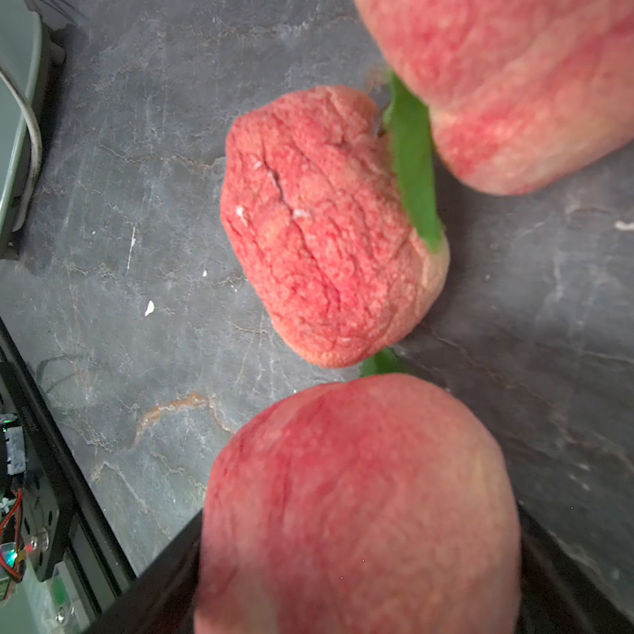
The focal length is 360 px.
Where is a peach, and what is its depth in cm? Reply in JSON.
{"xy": [314, 487], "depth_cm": 6.4}
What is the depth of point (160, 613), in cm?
6.7
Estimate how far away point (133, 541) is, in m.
0.212
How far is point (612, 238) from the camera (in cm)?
9.1
